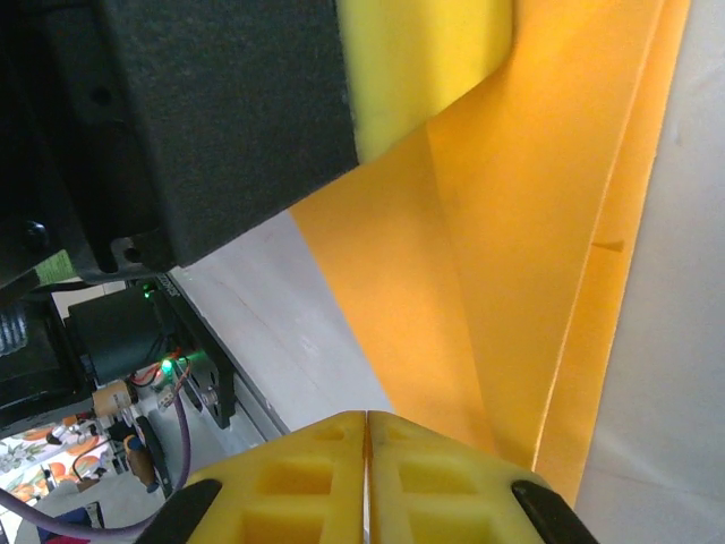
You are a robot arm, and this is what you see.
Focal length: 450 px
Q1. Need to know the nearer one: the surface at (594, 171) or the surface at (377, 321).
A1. the surface at (594, 171)

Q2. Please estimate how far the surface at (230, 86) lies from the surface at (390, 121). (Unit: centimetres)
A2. 2.3 cm

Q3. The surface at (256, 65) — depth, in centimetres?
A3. 6.0 cm

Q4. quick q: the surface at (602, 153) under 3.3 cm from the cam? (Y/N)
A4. N

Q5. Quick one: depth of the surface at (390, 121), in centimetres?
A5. 6.6 cm

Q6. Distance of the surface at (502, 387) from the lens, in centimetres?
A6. 11.0 cm

